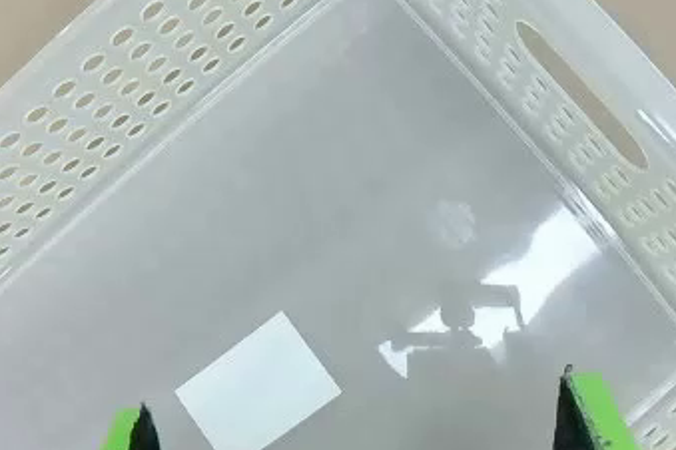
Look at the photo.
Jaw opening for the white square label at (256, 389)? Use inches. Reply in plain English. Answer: The white square label at (256, 389) is approximately 1.4 inches in width.
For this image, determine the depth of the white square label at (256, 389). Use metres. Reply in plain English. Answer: In this image, the depth of the white square label at (256, 389) is roughly 0.245 metres.
